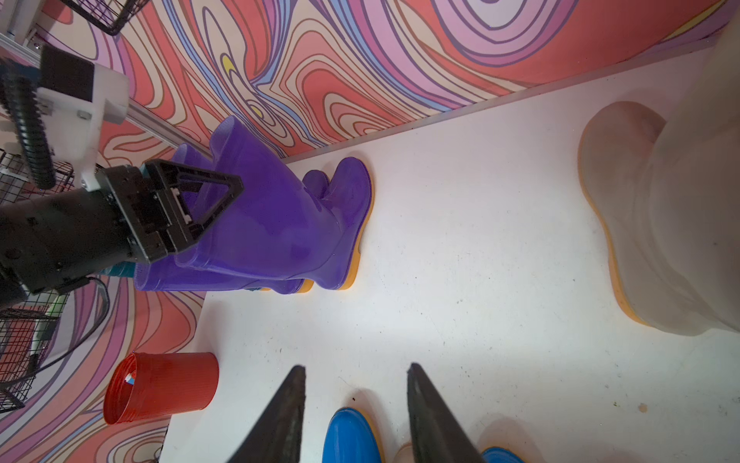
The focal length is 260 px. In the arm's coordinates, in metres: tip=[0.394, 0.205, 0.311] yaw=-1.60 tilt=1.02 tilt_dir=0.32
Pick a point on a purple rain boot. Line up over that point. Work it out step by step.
Purple rain boot: at (283, 234)
Where the gripper would land: (473, 372)
Offset right in the image ≈ -0.173 m
Offset up in the image ≈ 0.144 m
Image right, in the arm's axes = (cos(yaw), sin(yaw)) = (cos(-1.60), sin(-1.60)) = (-0.029, -1.000)
Image up, in the arm's axes = (-sin(yaw), cos(yaw)) = (1.000, -0.029)
Move = offset right × image right + offset up × image up = -0.173 × (-0.029, -1.000) + 0.144 × (1.000, -0.029) = (0.149, 0.169) m
New position = tip + move = (0.394, 0.205) + (0.149, 0.169) = (0.543, 0.374) m
Length of the move = √(0.149² + 0.169²) = 0.225 m
Lined up to begin with (within 0.02 m)? 0.225 ≥ 0.02, so no
